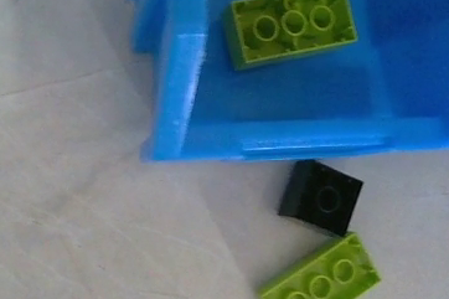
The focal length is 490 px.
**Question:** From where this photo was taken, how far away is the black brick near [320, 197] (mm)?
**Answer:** Roughly 250 mm

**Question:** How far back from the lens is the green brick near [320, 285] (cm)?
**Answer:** Roughly 26.3 cm

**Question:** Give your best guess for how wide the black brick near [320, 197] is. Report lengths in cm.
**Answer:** Roughly 3.6 cm

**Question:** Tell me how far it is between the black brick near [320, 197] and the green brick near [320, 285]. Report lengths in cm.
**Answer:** Roughly 5.0 cm

